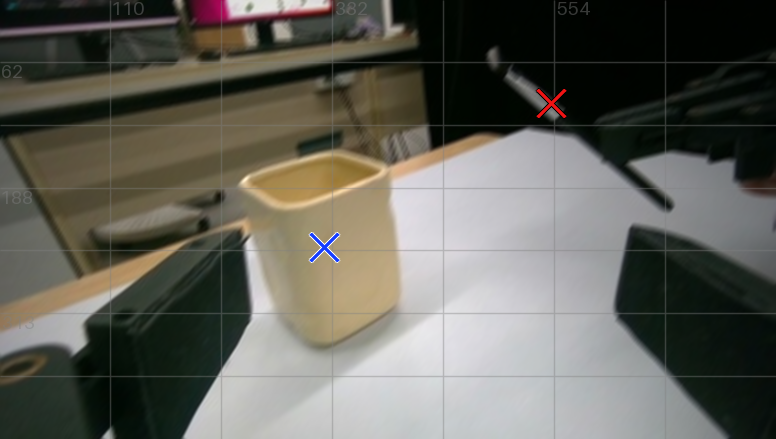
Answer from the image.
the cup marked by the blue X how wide roughly 9.3 cm
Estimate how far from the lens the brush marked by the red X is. roughly 22.4 cm
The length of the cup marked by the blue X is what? roughly 13.3 cm
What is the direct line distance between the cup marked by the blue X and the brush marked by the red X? roughly 15.5 cm
